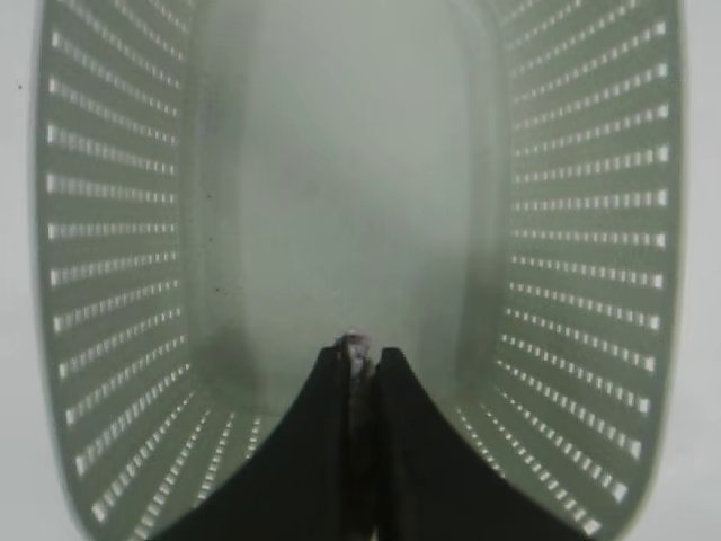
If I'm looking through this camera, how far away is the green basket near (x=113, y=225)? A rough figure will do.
~16 cm
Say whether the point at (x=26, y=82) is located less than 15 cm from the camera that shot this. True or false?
False
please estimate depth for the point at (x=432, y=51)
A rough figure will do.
~22 cm
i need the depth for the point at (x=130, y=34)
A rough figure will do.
~16 cm
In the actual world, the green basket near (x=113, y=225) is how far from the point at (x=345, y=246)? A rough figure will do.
~9 cm
